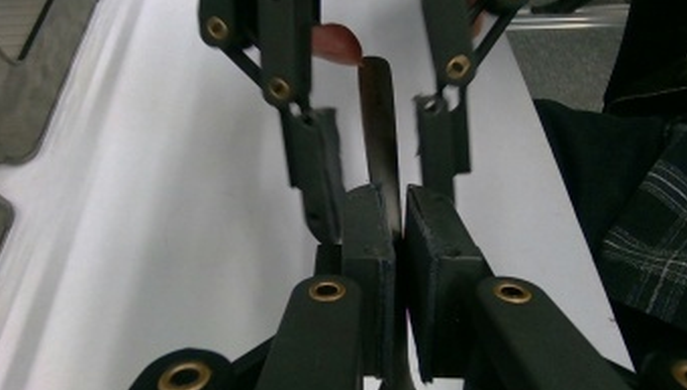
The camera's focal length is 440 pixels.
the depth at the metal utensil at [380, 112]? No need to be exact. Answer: Somewhere near 14 centimeters.
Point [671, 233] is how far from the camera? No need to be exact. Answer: The depth is 26 centimeters.
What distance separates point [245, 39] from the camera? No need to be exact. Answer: Estimated at 12 centimeters.
